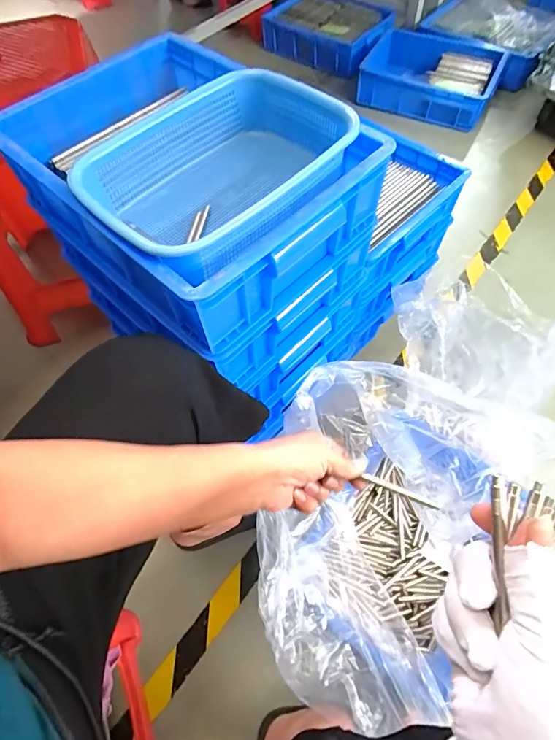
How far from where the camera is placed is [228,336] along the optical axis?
459mm

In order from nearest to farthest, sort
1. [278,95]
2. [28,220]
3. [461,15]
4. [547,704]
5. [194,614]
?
[547,704] < [278,95] < [194,614] < [28,220] < [461,15]

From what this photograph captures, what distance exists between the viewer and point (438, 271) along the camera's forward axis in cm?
95.2

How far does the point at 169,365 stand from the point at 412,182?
62.1 cm

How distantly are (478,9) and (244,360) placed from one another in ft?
5.58

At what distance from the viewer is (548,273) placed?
97.8cm

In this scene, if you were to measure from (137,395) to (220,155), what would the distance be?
0.35 m

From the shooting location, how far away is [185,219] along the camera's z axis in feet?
1.60

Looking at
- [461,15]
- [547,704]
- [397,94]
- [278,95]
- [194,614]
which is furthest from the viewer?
[461,15]

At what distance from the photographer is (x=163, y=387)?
38.0 cm

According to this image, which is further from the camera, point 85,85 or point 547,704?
point 85,85

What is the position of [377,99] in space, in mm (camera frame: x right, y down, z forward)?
(328, -891, 1390)

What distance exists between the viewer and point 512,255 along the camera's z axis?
3.416 feet

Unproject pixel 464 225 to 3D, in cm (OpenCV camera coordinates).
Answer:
(48.5, -37.5, 109.2)

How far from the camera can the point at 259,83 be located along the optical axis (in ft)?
1.69

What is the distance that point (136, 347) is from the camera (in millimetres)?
398

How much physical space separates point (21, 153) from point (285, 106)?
30.9cm

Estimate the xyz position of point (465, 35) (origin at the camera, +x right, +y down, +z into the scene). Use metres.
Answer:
(0.640, -1.139, 1.435)

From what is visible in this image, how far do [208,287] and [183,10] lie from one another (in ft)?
6.91

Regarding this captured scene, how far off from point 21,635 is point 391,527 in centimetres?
54.7

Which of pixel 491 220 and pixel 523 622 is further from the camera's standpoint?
pixel 491 220

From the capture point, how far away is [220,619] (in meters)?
0.69
